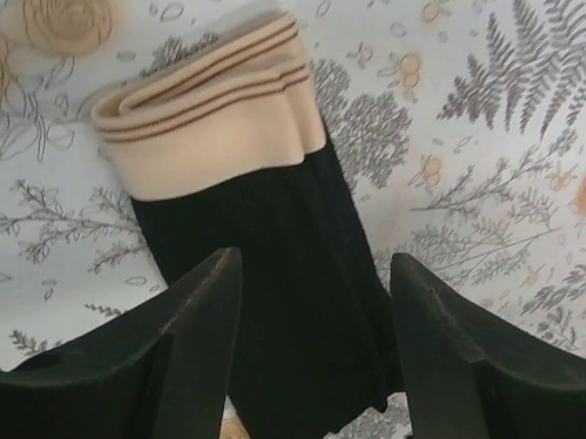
Someone wants to drag the beige waistband @ (230,113) to the floral cloth @ (537,37). Do they drag it right or left in the picture? Format: JSON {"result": "right"}
With the floral cloth @ (537,37) as reference, answer right or left: where is the black fabric @ (317,354) in the image? Format: JSON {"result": "left"}
Measured from the camera, is the beige waistband @ (230,113) farther or closer than the black fabric @ (317,354)? Format: JSON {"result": "closer"}
With the black fabric @ (317,354) as the fixed target, is the floral cloth @ (537,37) moved down or up in the image? Format: JSON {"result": "down"}
